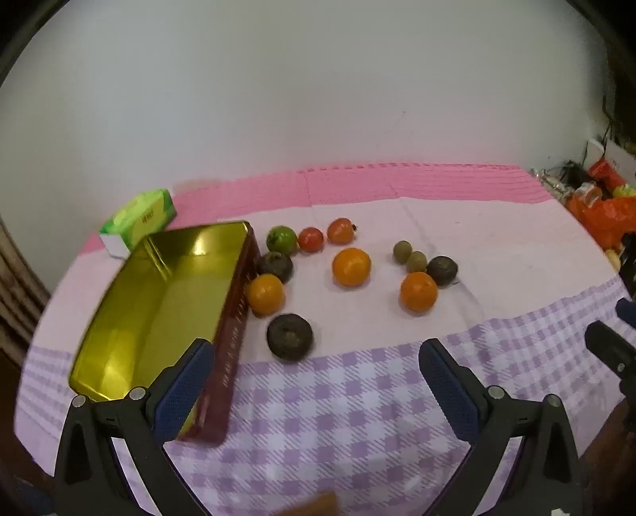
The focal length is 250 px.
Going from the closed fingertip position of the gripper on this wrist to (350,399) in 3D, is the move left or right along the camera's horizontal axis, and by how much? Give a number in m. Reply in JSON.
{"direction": "right", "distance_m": 0.026}

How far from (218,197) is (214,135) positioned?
0.425 ft

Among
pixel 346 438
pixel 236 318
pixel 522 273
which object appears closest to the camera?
pixel 346 438

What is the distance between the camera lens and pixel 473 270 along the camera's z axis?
245 mm

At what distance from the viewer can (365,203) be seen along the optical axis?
0.366 meters

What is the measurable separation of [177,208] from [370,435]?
1.620 ft

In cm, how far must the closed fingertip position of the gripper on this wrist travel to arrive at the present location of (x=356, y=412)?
8.4

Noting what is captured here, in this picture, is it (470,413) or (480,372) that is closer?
(470,413)

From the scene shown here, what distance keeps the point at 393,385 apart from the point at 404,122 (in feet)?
1.558

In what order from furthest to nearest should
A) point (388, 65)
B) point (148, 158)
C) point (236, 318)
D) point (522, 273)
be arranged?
point (148, 158)
point (388, 65)
point (522, 273)
point (236, 318)

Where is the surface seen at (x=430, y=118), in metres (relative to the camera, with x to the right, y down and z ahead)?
(0.240, -0.319, 0.402)

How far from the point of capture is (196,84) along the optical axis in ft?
1.035

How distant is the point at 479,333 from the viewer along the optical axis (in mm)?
189

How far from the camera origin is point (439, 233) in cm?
29.7

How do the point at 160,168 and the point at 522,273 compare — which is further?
the point at 160,168

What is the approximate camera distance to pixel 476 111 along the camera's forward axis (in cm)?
38.0

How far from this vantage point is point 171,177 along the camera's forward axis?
44.1cm

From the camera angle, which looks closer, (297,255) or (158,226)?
(297,255)

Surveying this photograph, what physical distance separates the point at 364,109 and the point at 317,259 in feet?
1.078

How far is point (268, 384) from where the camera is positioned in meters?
0.182

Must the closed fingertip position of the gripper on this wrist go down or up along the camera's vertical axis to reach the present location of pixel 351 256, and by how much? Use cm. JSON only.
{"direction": "up", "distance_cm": 4.9}

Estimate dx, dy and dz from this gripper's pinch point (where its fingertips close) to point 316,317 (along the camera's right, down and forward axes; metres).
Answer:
(0.000, 0.009, 0.097)

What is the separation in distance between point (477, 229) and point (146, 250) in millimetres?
482

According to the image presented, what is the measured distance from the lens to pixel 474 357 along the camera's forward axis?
17.6 cm

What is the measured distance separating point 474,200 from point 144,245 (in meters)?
0.543

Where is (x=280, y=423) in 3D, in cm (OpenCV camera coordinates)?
(-2.7, 11.6, 15.8)

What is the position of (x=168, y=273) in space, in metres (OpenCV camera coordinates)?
(-0.200, 0.004, 0.290)
